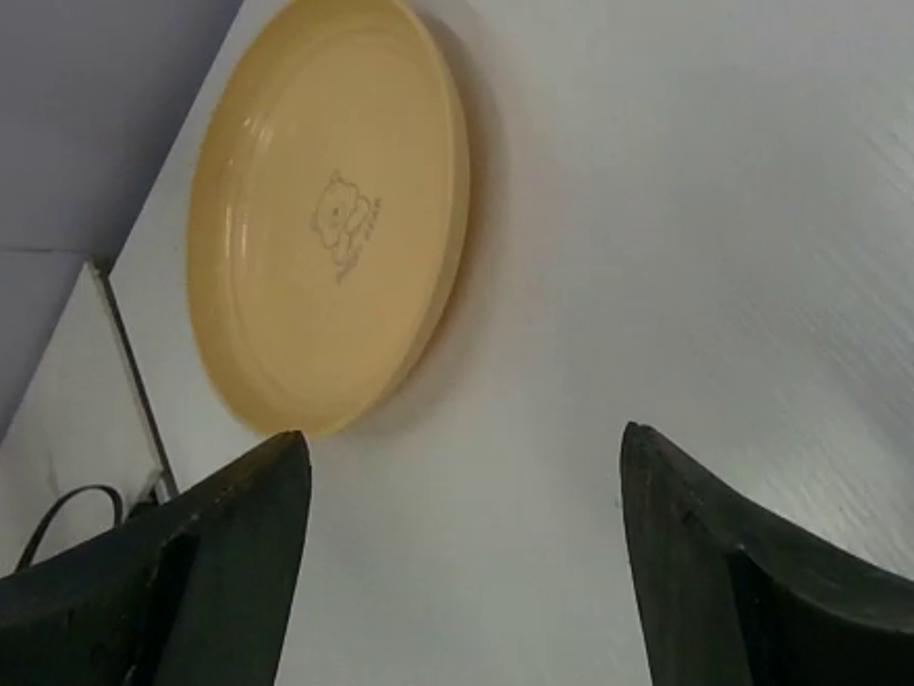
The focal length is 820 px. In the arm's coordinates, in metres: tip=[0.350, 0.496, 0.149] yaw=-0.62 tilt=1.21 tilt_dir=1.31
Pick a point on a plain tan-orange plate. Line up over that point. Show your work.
Plain tan-orange plate: pixel (327, 227)
Going straight down, the gripper lands at: (751, 462)
Offset right in the picture ≈ -0.193 m
Offset up in the picture ≈ 0.113 m
Picture right, in the arm's axes = (cos(yaw), sin(yaw)) = (cos(-0.62), sin(-0.62)) = (0.814, -0.581)
Picture up, in the arm's axes = (-sin(yaw), cos(yaw)) = (0.581, 0.814)
Move = offset right × picture right + offset up × picture up = -0.193 × (0.814, -0.581) + 0.113 × (0.581, 0.814) = (-0.091, 0.204) m
Target = tip + move = (0.350, 0.496) + (-0.091, 0.204) = (0.259, 0.700) m
Distance to move = √((-0.091)² + 0.204²) = 0.223 m
Lined up before the move (within 0.02 m)? 0.223 ≥ 0.02, so no
